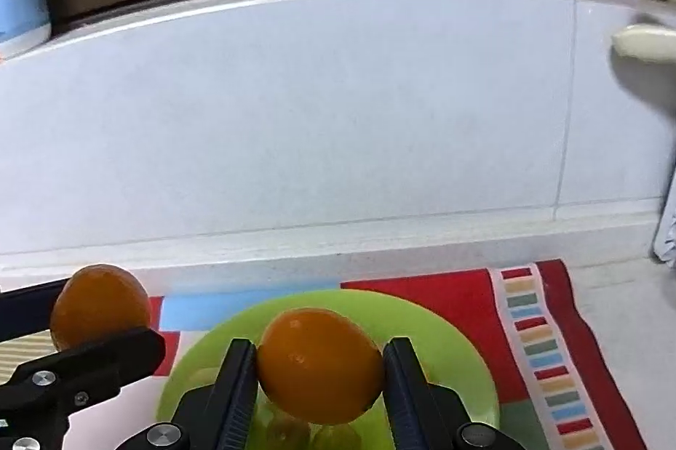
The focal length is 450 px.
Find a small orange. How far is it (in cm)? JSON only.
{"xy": [319, 367], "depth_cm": 10.6}
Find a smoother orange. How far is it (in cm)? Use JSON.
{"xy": [100, 302], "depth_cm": 13.9}
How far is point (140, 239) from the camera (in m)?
0.380
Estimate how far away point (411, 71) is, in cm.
30.7
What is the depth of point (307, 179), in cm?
35.3
